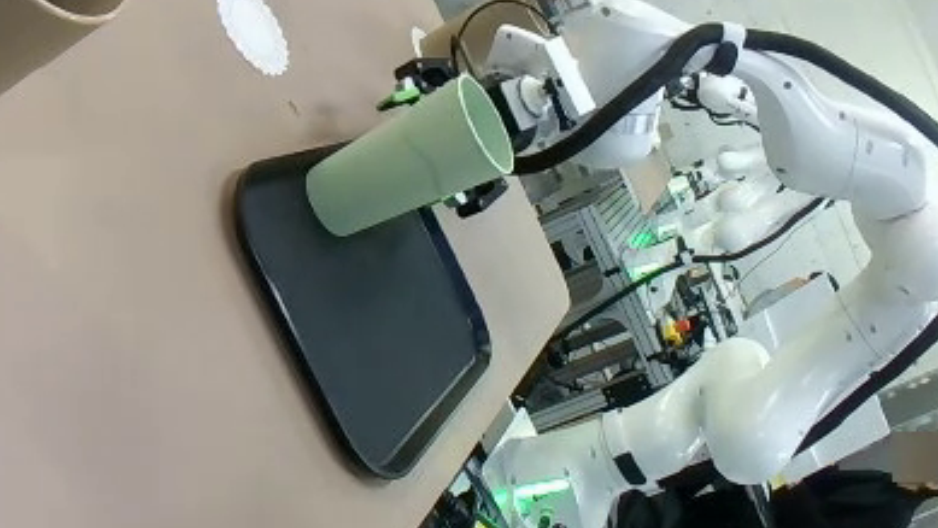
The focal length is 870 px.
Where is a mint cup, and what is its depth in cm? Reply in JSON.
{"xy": [444, 145], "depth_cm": 64.7}
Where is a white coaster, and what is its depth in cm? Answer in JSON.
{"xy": [247, 18], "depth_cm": 72.7}
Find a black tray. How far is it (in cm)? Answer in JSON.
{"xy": [374, 307], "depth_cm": 74.0}
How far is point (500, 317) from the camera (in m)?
1.00
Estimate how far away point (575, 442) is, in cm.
118.7
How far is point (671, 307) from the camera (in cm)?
289.8
